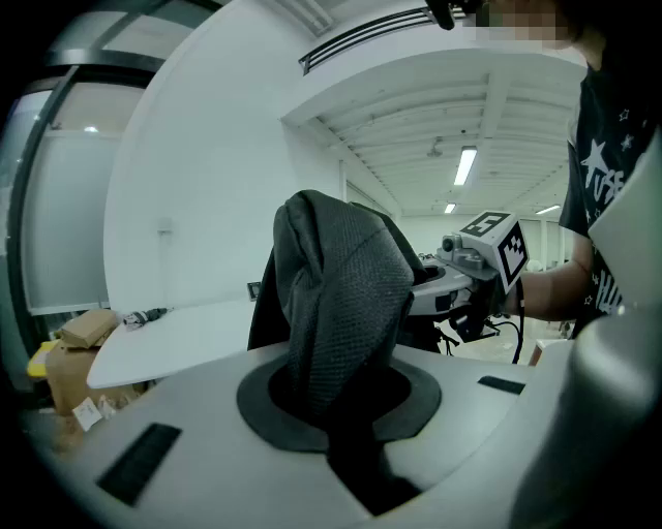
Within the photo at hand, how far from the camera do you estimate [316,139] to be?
1627 mm

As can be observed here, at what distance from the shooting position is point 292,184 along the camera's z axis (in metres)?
1.421

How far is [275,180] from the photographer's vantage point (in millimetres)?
1258

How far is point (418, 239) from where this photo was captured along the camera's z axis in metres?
4.707

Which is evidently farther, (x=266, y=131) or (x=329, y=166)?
(x=329, y=166)

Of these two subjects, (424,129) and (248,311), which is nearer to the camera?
(248,311)

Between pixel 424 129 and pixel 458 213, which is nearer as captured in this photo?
pixel 424 129

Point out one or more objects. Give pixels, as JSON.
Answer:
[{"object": "padded mesh strap", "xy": [340, 301]}]

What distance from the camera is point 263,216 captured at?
119.4 cm

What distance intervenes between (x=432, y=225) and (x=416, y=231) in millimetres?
580

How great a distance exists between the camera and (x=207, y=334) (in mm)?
516

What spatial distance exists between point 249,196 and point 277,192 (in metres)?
0.290

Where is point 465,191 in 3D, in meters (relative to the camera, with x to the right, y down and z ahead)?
(3.294, -1.777, 2.958)

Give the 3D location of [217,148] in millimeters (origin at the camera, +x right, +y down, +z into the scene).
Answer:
(-811, -815, 802)

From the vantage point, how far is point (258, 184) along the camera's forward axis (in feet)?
3.675

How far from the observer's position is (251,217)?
1.112 m

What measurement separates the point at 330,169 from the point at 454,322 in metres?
2.250

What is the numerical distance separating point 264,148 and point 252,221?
0.676m
